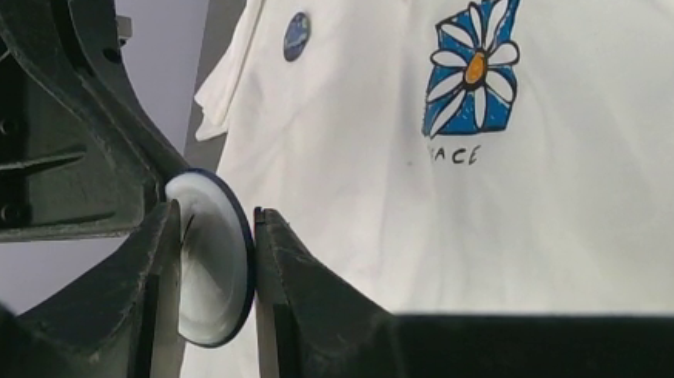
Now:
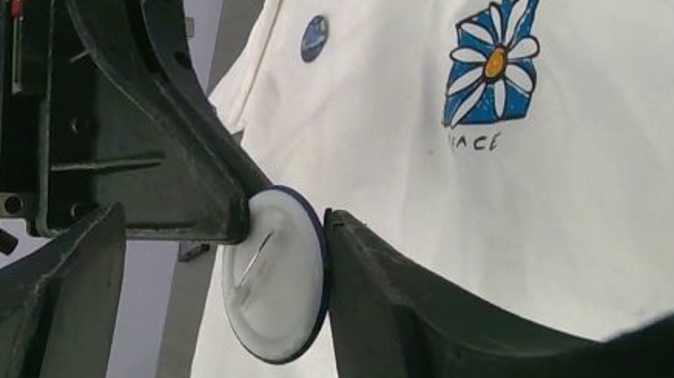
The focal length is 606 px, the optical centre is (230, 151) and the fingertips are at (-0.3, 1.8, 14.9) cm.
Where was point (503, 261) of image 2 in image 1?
[483, 285]
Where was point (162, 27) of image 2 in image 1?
[91, 24]
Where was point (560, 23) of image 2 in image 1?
[541, 28]
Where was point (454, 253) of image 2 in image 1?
[432, 275]
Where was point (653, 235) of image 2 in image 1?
[640, 266]
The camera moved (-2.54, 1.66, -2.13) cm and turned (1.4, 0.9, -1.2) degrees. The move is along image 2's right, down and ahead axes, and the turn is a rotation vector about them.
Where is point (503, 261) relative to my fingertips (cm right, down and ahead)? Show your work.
Match in image 1: (483, 285)
Lens distortion: small
Corrected for the turn = (483, 285) rotated by (-1.4, -0.9, 1.2) degrees = (470, 305)
Parallax in y = 305 - 261 = 44 px
Pixels from centre = 305 - 151 = 154 px
Depth = (focal length * move down - pixels from centre * move ahead) / parallax = (606 * 1.66 - 154 * (-2.13)) / 44 = (1005.96 - (-328.02)) / 44 = 1333.98 / 44 = 30.3 cm
Right of the camera ~ 13.8 cm
Down from the camera ~ 5.6 cm
Offset = (right, down, depth) - fingertips = (13.8, 5.6, 30.3) - (-0.3, 1.8, 14.9) = (14.1, 3.8, 15.4) cm
Between the fingers? no
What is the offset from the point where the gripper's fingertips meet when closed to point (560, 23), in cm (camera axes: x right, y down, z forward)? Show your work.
Match in image 1: (541, 28)
Lens distortion: small
Corrected for the turn = (541, 28) rotated by (-1.4, -0.9, 1.2) degrees = (530, 51)
Parallax in x = 530 - 560 = -30 px
Pixels from centre = 530 - 230 = 300 px
Depth = (focal length * move right - pixels from centre * move ahead) / parallax = (606 * (-2.54) - 300 * (-2.13)) / (-30) = (-1539.24 - (-639)) / (-30) = -900.24 / (-30) = 30.0 cm
Right of the camera ~ 16.5 cm
Down from the camera ~ -6.4 cm
Offset = (right, down, depth) - fingertips = (16.5, -6.4, 30.0) - (-0.3, 1.8, 14.9) = (16.8, -8.2, 15.1) cm
Between the fingers? no
